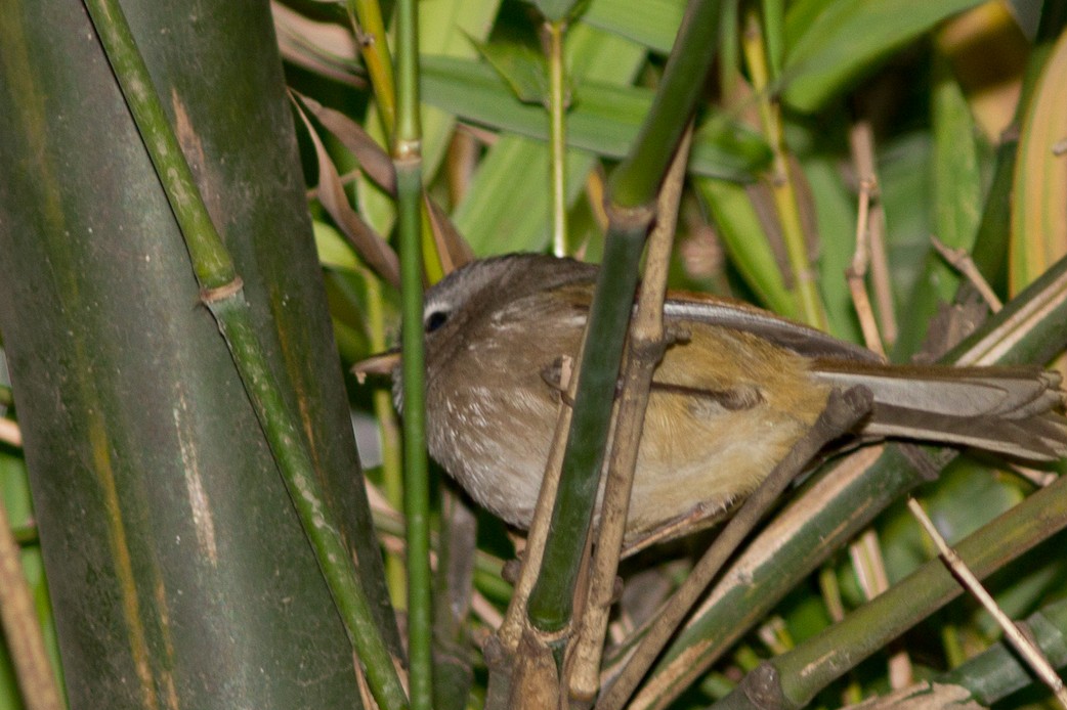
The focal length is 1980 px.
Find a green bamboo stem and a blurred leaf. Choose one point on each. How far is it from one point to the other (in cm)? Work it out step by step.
Green bamboo stem: pixel (558, 135), depth ≈ 37.3 cm
Blurred leaf: pixel (585, 118), depth ≈ 38.6 cm
Gap in the image plane ≈ 0.7 cm
Depth gap = 38.6 − 37.3 = 1.3 cm
Distance = √(gap in the image plane² + depth gap²) = √(0.7² + 1.3²) = 1.5 cm
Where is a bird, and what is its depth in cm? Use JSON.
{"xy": [693, 395], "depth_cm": 39.0}
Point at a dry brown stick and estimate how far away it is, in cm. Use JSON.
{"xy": [629, 437], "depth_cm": 29.8}
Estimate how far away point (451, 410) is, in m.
0.41
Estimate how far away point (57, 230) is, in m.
0.30
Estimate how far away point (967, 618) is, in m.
0.38
